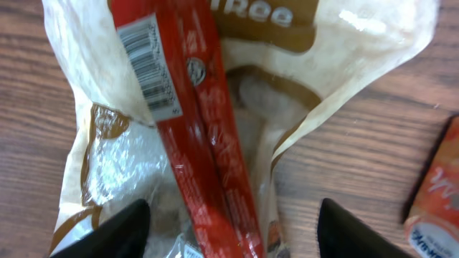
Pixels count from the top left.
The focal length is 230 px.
> Is the plastic bag located at 308,49 left or right of the gripper, and by how much?
Right: 3.3 cm
> Along the gripper frame's vertical axis, how far is the plastic bag located at 308,49 from where the gripper points?
Up: 6.0 cm
> How far to the side of the end effector does the red stick packet located at 173,86 lie?
Left: 1.8 cm
> If the end effector travels 1.7 cm straight along where it's pointed, does it stop short of the plastic bag located at 308,49?
Yep
> vertical offset of the red stick packet located at 173,86 from the tool axis in the gripper's frame?
Up: 5.1 cm
> Estimate the camera's range to the red stick packet located at 173,86.
~7.8 cm
